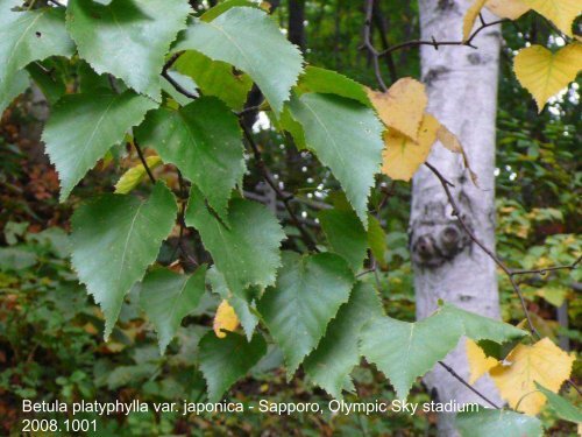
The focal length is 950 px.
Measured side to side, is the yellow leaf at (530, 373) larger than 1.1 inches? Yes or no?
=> yes
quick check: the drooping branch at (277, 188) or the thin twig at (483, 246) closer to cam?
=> the drooping branch
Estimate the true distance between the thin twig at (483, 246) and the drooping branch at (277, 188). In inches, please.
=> 7.8 inches
